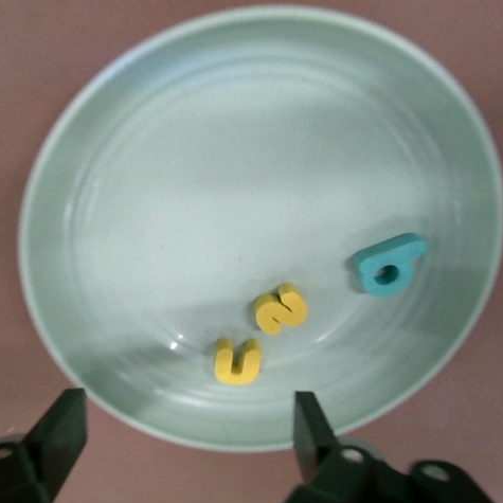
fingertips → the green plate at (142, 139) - 0.11 meters
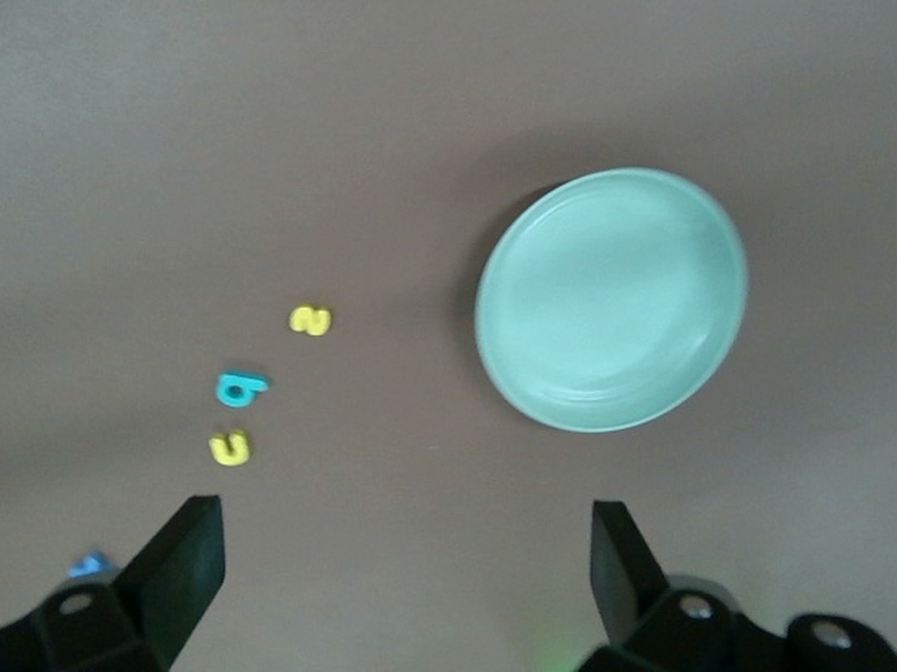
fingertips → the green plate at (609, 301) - 0.33 meters
